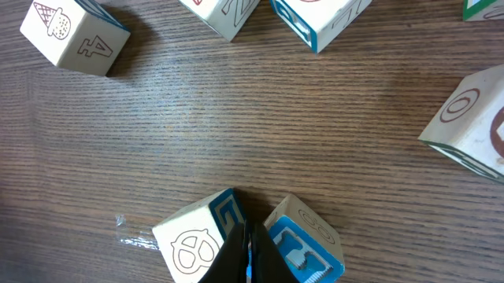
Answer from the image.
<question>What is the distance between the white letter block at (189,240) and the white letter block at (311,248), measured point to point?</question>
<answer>~4.9cm.</answer>
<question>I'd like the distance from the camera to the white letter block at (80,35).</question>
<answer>~11.5cm.</answer>
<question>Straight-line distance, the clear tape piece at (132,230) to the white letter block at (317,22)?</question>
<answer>~14.4cm.</answer>
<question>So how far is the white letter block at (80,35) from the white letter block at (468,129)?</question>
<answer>~15.5cm.</answer>
